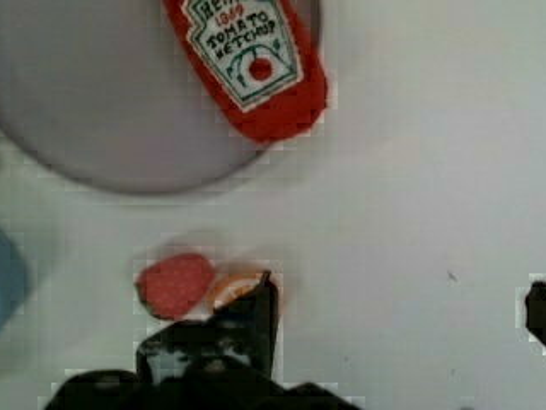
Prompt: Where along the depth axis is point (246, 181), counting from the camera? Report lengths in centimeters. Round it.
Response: ~39 cm

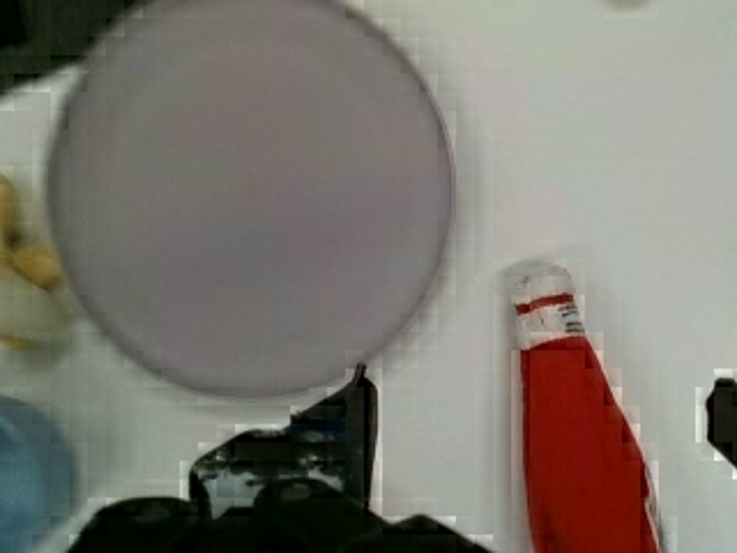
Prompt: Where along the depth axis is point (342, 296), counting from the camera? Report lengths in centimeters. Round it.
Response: ~40 cm

